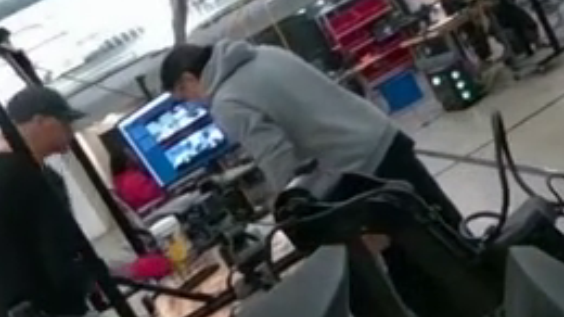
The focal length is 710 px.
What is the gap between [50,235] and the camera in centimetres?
208.7

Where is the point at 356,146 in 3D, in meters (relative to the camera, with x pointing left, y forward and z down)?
(-0.238, 2.187, -0.038)

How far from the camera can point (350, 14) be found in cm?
577.5

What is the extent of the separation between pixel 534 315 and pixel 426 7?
19.423 ft

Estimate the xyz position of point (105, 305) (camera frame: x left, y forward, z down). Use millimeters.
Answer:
(515, 2175, 435)

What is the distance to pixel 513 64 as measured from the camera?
230.89 inches

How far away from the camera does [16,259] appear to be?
2.05 m

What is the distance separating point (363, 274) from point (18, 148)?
1595 millimetres

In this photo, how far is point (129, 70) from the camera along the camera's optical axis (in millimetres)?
5494

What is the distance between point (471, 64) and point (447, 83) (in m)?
0.26

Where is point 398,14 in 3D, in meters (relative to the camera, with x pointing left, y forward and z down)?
(-0.974, 5.782, -1.198)

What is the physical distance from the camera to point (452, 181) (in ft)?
15.51

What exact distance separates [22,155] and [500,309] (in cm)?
169.4

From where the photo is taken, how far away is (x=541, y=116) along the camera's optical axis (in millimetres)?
4979

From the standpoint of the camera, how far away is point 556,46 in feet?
19.00

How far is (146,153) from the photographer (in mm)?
3546
